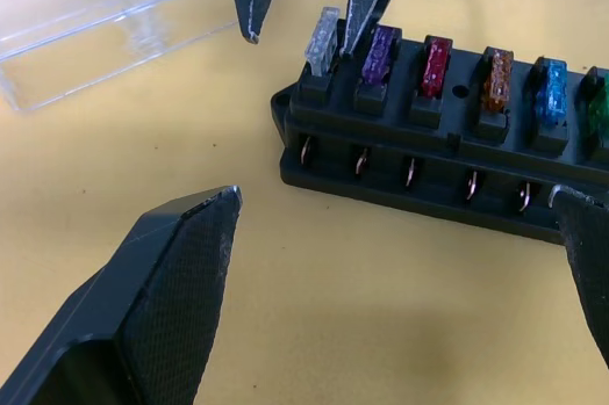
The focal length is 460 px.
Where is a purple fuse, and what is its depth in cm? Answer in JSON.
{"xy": [378, 62], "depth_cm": 12.3}
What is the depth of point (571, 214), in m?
0.094
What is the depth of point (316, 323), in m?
0.117
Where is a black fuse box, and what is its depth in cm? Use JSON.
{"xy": [442, 157], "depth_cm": 12.6}
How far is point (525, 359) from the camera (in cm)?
11.3
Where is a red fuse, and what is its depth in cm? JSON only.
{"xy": [439, 46], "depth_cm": 12.7}
